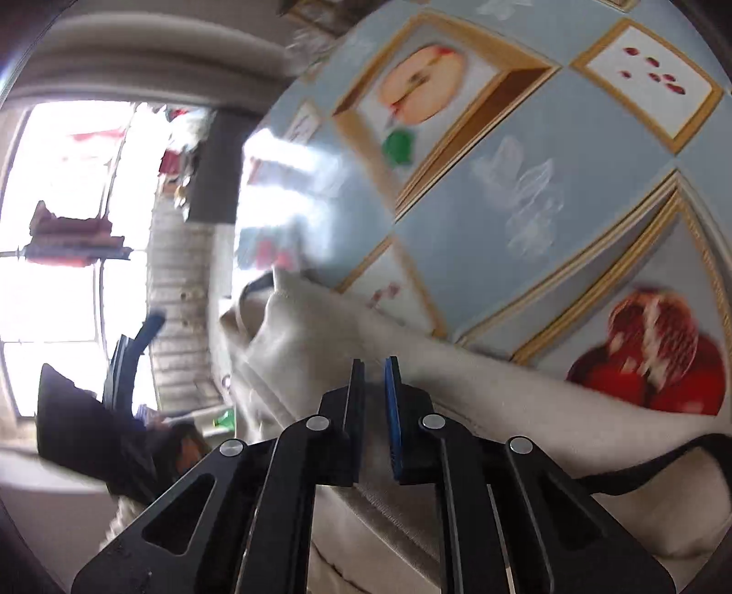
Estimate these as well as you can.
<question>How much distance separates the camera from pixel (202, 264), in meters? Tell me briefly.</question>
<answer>Relative to the camera, pixel (202, 264) sits at a depth of 2.126 m.</answer>
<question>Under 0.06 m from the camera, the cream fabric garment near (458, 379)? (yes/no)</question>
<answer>No</answer>
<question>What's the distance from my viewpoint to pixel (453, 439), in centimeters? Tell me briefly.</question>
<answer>The camera sees pixel (453, 439) at a depth of 7.1 cm.</answer>
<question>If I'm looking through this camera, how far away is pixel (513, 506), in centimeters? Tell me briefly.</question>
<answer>Relative to the camera, pixel (513, 506) sits at a depth of 5.1 cm.</answer>
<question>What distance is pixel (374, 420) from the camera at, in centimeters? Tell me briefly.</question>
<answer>The distance from the camera to pixel (374, 420) is 11.5 cm.</answer>
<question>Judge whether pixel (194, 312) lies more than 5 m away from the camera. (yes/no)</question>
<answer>No</answer>
